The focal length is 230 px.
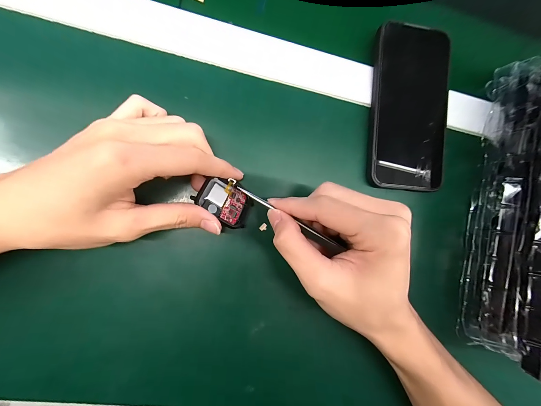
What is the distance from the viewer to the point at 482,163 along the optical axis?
247mm

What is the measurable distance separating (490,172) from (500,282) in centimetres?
10.9

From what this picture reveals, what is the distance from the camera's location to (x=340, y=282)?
154 mm

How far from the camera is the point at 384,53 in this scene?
0.728ft

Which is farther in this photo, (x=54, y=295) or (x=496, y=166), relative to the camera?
(x=496, y=166)

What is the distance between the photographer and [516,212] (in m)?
0.203

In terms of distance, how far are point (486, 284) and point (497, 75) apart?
223mm

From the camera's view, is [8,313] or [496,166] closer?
[8,313]

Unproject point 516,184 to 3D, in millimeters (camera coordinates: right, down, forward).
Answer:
(223, -17, 210)

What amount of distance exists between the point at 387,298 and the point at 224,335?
0.500 feet

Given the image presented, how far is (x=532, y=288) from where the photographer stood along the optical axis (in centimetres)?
17.8

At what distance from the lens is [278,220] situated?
17.9cm

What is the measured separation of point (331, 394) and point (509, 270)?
7.68 inches

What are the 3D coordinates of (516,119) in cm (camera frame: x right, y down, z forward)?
(25.1, -8.5, 23.5)

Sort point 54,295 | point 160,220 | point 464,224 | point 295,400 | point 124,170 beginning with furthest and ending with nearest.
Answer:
1. point 464,224
2. point 295,400
3. point 54,295
4. point 160,220
5. point 124,170

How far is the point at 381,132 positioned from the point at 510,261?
0.521 feet

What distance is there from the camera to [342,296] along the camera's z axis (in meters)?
0.155

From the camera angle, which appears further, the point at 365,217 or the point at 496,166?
the point at 496,166

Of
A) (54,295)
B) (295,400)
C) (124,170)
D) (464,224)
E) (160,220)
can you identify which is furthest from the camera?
(464,224)

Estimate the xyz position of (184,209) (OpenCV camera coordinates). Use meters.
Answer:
(-0.062, 0.005, 0.168)

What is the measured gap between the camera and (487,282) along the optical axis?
0.705 ft

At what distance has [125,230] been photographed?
0.505 feet

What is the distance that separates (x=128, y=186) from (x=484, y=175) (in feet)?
1.073
